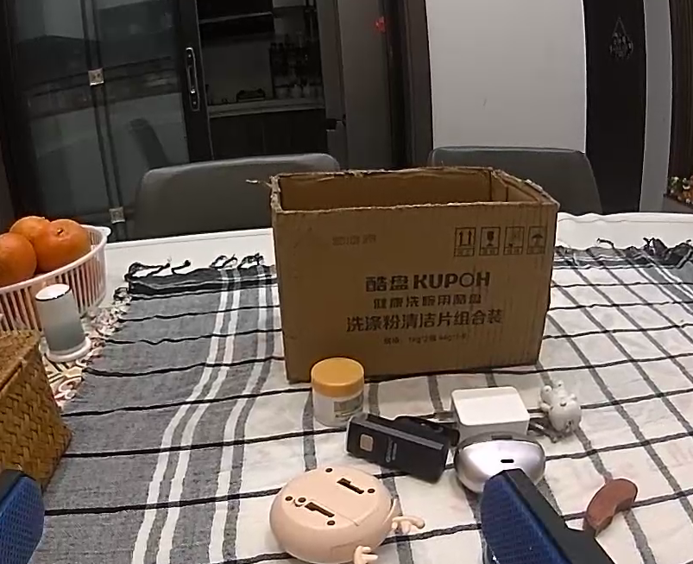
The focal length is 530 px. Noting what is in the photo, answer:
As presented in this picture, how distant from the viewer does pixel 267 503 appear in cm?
31.6

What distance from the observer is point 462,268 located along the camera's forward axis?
415 mm

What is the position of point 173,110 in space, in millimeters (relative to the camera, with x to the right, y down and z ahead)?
(-560, -580, 1641)

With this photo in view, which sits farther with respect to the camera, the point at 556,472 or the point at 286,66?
the point at 286,66

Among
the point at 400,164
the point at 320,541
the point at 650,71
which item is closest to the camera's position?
the point at 320,541

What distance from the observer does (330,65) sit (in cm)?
177.5

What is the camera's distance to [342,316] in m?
0.421

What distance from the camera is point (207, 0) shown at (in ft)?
10.642

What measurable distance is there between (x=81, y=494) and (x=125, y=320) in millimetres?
284

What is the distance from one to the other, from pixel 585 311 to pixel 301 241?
35.8cm

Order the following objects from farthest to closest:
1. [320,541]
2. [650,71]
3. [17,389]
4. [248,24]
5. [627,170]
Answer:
[248,24] → [627,170] → [650,71] → [17,389] → [320,541]

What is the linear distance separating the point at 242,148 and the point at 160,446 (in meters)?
3.343

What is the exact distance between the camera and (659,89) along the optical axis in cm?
258.3

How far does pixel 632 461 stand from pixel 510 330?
156 mm

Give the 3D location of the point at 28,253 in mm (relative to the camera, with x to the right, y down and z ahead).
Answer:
(-347, -37, 508)

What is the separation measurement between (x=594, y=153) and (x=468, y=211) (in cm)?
365.7

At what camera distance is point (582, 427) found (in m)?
0.376

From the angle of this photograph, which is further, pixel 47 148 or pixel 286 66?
pixel 286 66

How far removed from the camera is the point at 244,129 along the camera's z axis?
11.320 ft

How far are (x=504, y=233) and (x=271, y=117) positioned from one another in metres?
3.279

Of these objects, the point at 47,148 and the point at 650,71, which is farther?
the point at 650,71

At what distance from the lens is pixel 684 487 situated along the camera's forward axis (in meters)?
0.305

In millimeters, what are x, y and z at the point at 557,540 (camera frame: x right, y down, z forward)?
(39, 44, 82)
